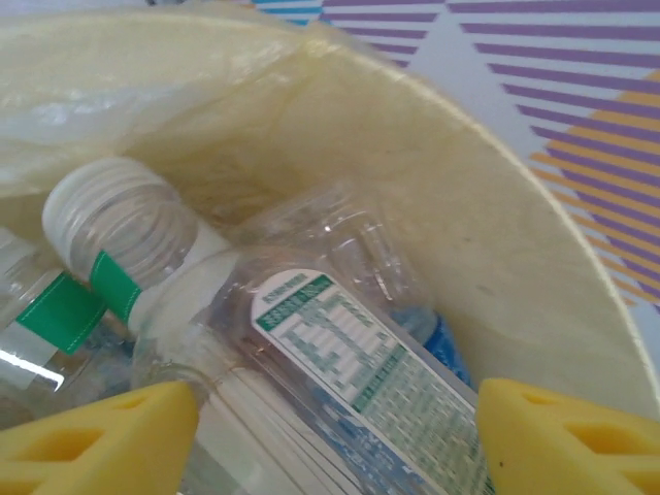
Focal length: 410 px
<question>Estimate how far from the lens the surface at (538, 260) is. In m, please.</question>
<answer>Looks like 0.142 metres.</answer>
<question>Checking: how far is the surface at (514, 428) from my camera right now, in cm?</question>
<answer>The camera is 7.6 centimetres from the surface at (514, 428).</answer>
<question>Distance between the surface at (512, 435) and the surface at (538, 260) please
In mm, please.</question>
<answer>It's about 82 millimetres.</answer>
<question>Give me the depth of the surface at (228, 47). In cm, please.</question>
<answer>Looks like 11.4 centimetres.</answer>
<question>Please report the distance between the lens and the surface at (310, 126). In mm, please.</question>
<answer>Roughly 146 millimetres.</answer>
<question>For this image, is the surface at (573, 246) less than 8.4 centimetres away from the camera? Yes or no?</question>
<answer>no</answer>
